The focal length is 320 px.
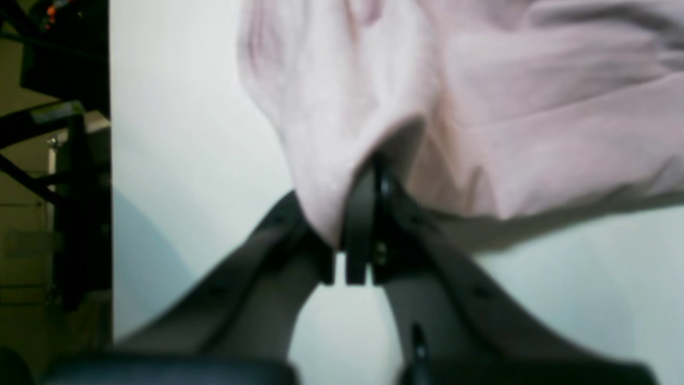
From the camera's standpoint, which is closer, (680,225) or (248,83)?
(680,225)

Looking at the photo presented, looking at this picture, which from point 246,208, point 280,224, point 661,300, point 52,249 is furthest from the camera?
point 52,249

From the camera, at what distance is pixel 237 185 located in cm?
26.0

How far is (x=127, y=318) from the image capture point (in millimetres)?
291

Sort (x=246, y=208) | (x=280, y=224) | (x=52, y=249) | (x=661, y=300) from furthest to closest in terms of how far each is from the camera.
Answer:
(x=52, y=249)
(x=246, y=208)
(x=661, y=300)
(x=280, y=224)

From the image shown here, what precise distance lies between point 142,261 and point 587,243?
0.338 meters

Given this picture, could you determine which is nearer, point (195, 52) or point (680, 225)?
point (680, 225)

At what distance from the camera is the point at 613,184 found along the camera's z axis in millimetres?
144

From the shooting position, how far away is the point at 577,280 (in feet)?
0.527

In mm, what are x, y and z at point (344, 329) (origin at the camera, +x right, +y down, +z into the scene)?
(2, 90, 207)

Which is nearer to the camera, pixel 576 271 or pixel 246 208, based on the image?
pixel 576 271

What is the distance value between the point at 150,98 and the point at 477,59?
1.003ft

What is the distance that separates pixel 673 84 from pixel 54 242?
1.345 m

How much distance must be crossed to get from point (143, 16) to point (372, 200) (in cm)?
39.1

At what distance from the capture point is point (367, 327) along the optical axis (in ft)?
0.662

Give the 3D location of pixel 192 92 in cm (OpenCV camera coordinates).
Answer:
(-13.9, -9.3, 29.7)

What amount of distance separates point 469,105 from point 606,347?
0.457ft

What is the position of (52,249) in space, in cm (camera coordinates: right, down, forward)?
(-88.3, 17.5, 97.5)

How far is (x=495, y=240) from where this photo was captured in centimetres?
17.4

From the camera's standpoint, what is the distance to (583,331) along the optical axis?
157 millimetres

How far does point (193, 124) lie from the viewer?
29.0 cm

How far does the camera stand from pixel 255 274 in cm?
6.8

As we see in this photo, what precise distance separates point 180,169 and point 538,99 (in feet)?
0.917
